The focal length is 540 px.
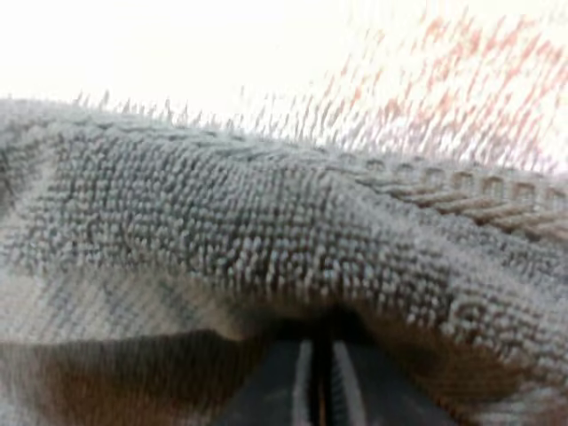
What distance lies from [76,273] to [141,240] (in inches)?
0.94

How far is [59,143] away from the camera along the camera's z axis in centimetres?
15.7

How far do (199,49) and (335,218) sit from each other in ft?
0.265

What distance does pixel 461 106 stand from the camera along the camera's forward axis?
0.506 feet

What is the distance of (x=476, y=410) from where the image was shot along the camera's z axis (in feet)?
0.438

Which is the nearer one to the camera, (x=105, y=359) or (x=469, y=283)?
(x=469, y=283)

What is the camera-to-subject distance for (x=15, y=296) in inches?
6.19

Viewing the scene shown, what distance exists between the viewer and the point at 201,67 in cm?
17.4

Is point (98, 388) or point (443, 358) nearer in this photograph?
point (443, 358)

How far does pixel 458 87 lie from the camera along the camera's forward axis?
0.157m

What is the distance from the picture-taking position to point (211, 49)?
6.93 inches

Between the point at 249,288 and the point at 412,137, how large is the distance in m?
0.063

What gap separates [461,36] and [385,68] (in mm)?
24

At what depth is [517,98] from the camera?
15.4 cm

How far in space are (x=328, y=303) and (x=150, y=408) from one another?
0.067 meters

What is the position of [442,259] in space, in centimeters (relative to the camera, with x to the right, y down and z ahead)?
(3.7, 0.9, 13.1)

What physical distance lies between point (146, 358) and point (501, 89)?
127mm

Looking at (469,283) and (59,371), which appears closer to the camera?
(469,283)

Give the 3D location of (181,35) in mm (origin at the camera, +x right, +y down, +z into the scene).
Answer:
(-36, -61, 179)

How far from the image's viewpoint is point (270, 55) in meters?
0.171

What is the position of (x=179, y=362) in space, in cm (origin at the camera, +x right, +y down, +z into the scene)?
(-3.1, 4.0, 15.4)
